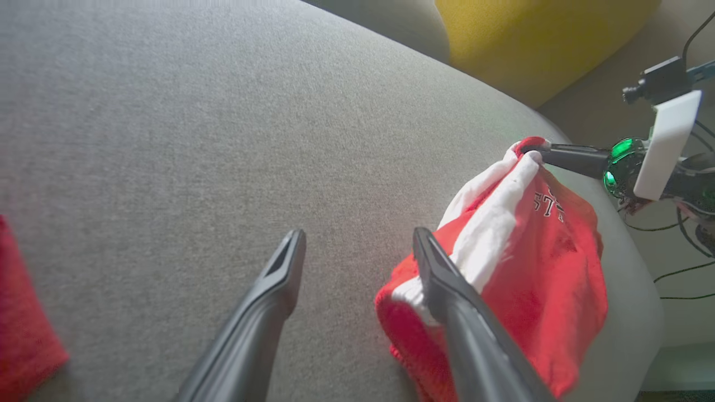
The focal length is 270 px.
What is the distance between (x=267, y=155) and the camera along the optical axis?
5.59 inches

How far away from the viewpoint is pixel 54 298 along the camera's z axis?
79 mm

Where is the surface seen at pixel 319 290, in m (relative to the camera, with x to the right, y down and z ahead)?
(-0.018, 0.036, 0.126)

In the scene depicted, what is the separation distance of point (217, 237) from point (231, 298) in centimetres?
2.6

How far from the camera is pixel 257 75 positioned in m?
0.165

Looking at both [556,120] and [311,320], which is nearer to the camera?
[311,320]

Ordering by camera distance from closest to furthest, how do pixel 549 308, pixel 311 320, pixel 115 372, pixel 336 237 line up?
pixel 115 372 → pixel 311 320 → pixel 336 237 → pixel 549 308

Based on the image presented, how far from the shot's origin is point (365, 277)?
5.56 inches

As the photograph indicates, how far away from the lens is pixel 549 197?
0.258m

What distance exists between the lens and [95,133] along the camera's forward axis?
10.5 centimetres

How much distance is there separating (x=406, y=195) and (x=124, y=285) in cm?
15.1

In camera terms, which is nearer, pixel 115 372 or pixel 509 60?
pixel 115 372

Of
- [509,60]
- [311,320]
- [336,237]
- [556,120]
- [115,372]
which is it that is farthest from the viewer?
[556,120]

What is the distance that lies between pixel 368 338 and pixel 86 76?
0.174m

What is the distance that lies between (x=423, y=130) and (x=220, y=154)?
166 millimetres

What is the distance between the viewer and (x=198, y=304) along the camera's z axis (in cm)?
9.9

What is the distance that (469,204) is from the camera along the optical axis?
199 mm

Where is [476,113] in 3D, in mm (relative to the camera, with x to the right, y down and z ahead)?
(143, -121, 327)

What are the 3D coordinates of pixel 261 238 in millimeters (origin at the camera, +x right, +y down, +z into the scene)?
(-43, 11, 122)

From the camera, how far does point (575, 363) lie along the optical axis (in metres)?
0.149

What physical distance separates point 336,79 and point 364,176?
8.8 centimetres

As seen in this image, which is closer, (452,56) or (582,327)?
(582,327)

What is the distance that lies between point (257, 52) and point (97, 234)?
0.143 metres
